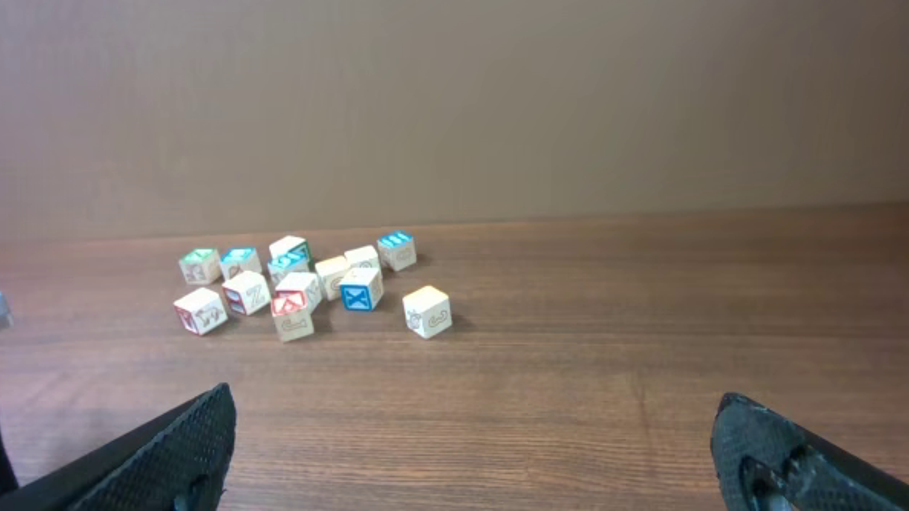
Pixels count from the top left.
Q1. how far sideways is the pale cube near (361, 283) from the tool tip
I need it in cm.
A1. left by 10.6 cm

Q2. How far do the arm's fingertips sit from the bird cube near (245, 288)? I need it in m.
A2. about 0.437 m

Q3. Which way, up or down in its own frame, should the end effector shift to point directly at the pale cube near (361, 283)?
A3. down

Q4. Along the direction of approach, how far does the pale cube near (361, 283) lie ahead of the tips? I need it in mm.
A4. about 324 mm

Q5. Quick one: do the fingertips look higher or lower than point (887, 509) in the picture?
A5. higher

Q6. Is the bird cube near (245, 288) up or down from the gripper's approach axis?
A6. down

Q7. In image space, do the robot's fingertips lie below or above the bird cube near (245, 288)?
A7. below

